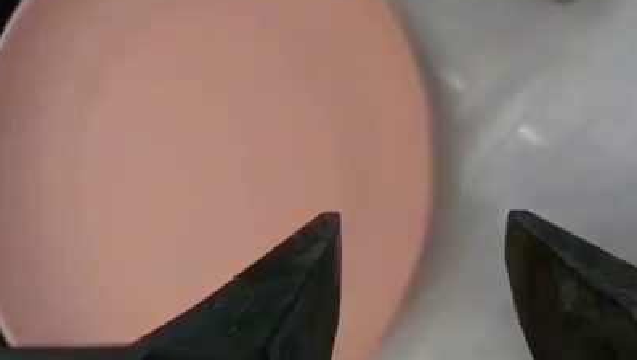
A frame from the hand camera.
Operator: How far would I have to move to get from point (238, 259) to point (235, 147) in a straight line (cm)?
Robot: Straight line: 4.7 centimetres.
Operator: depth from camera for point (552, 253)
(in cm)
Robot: The depth is 8.0 centimetres.
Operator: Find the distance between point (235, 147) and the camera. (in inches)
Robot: 8.8 inches, roughly.
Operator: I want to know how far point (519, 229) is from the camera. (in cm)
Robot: I'd estimate 9.7 centimetres.
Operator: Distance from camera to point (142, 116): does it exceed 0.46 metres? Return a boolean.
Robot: false
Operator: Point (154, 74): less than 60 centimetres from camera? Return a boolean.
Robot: true
